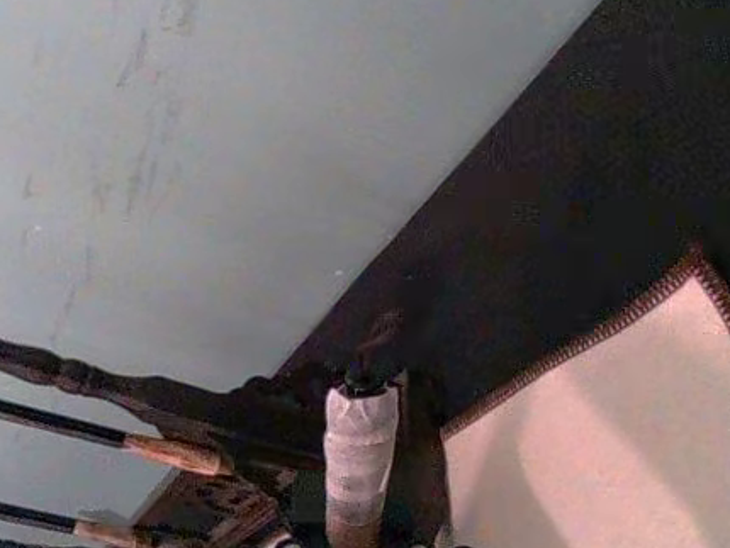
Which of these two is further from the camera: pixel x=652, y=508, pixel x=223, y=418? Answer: Pixel x=223, y=418.
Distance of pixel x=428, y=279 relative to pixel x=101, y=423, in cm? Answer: About 43.4 cm.
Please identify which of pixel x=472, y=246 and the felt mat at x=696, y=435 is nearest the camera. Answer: The felt mat at x=696, y=435.
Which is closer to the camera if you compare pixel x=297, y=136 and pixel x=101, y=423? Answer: Pixel x=297, y=136.
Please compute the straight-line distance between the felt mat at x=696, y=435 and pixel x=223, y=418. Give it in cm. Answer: About 15.9 cm.
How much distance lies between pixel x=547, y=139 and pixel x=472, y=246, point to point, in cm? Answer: About 6.3 cm.
